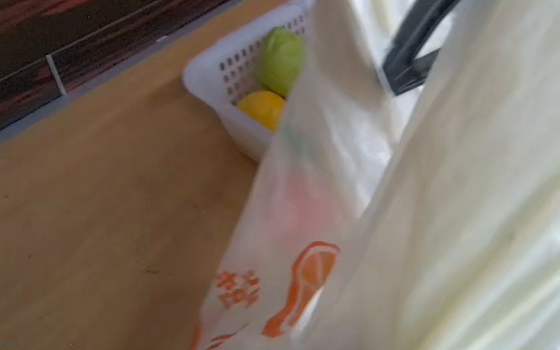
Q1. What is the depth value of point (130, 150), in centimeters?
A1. 54.3 cm

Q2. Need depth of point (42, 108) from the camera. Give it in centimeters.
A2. 61.5 cm

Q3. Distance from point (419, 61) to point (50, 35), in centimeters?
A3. 52.4 cm

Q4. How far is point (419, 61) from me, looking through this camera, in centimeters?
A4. 16.6 cm

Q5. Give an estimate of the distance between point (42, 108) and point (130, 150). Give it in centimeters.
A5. 14.7 cm

